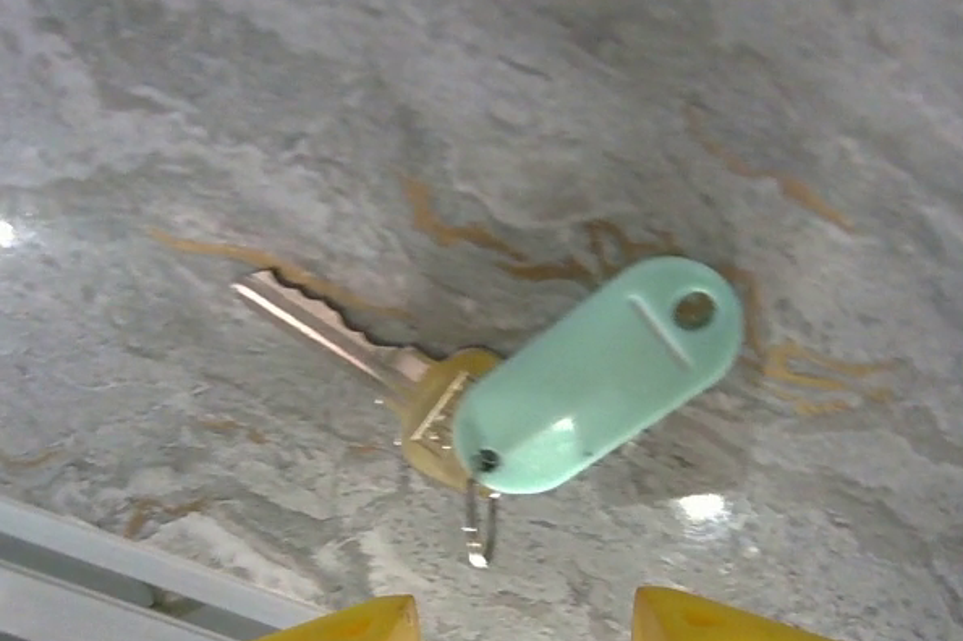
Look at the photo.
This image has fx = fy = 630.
> Imagine someone sliding the teal key tag over to the metal key. Right or left, in the image?
left
> If the gripper has to avoid the teal key tag, which way should it move vertically in the image, up or down?
down
